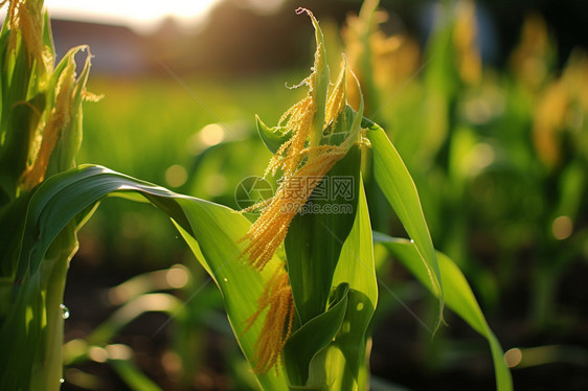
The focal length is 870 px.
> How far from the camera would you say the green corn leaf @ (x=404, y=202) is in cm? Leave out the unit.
65.1
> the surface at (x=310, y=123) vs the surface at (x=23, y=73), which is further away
surface at (x=23, y=73)
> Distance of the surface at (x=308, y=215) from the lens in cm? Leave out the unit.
65.4
